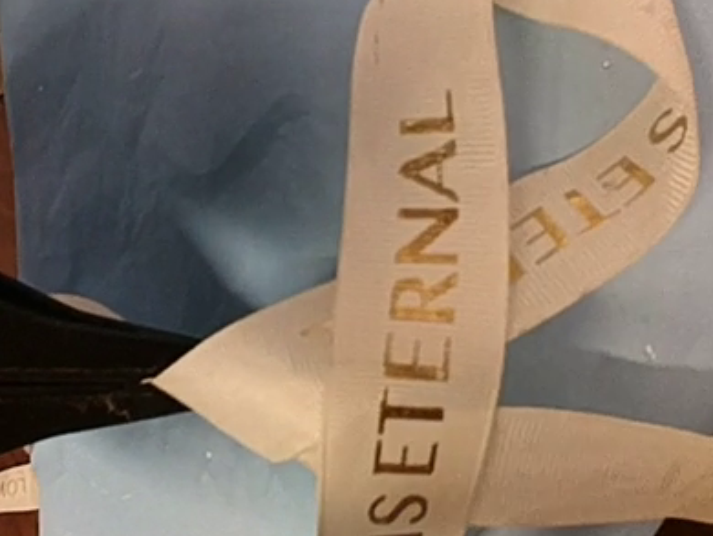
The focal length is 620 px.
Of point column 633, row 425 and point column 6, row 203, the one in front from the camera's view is point column 633, row 425.
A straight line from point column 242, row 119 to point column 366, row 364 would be 7 cm long.
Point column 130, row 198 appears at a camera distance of 15 cm.
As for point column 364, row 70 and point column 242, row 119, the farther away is point column 242, row 119.
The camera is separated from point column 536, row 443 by 9 cm.
